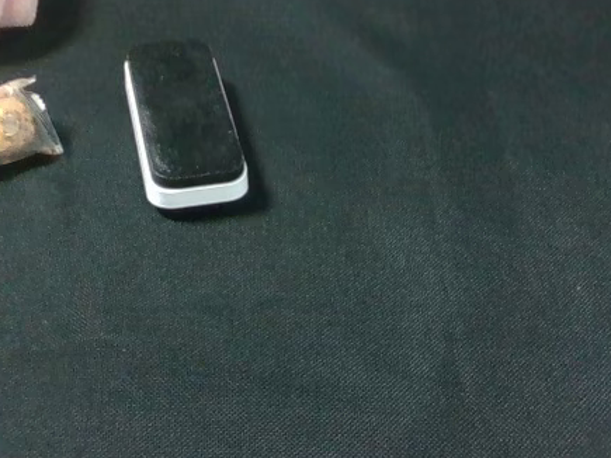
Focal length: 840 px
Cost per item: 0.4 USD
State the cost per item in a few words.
0.4 USD
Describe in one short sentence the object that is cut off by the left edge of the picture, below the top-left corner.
It is a small brownish item in a clear plastic wrapper.
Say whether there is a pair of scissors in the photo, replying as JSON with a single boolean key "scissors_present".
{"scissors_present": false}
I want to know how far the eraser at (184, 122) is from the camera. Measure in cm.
approx. 50.3 centimeters
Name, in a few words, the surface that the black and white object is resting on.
A dark cloth
